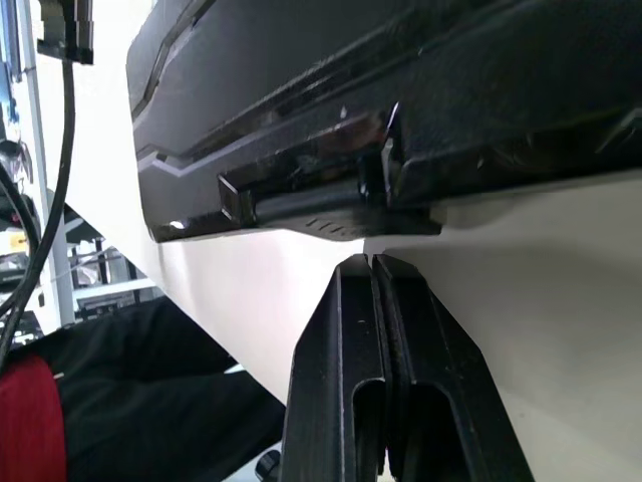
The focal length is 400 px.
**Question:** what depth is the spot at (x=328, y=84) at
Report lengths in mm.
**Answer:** 60 mm.

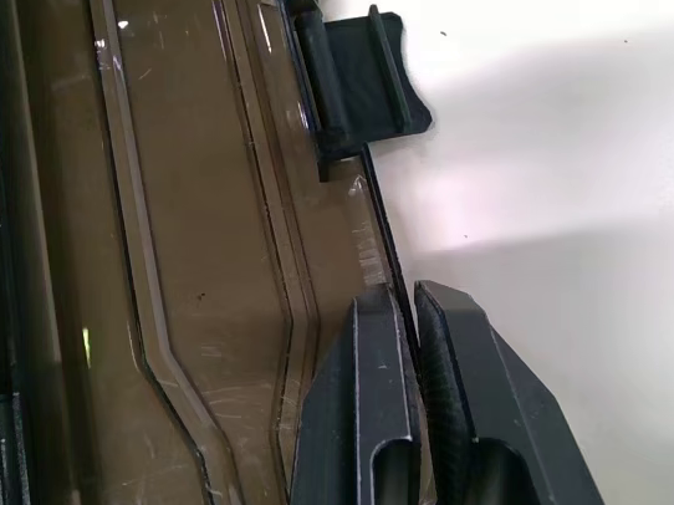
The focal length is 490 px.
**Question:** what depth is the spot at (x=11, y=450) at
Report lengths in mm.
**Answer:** 91 mm.

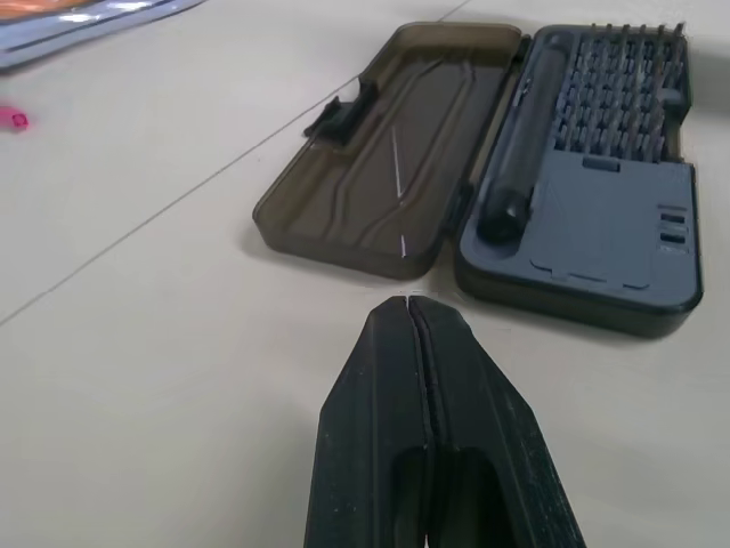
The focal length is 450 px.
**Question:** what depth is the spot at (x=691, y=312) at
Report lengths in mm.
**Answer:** 148 mm.

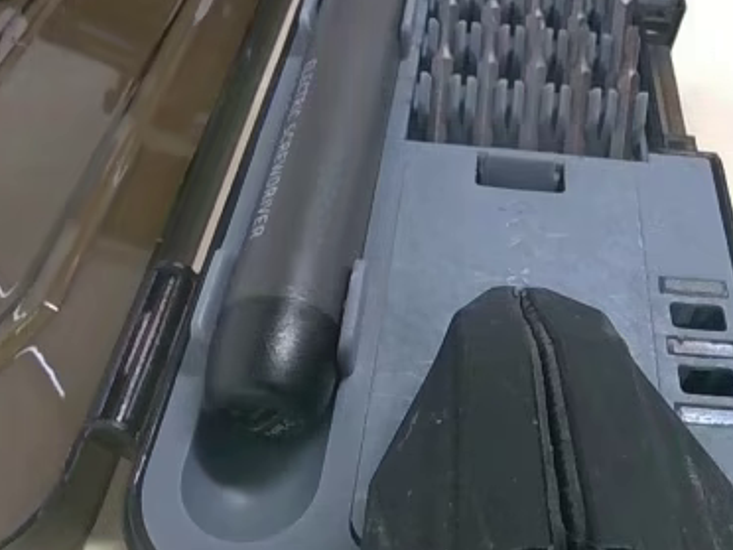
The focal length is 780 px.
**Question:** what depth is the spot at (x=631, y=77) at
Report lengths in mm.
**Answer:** 169 mm.

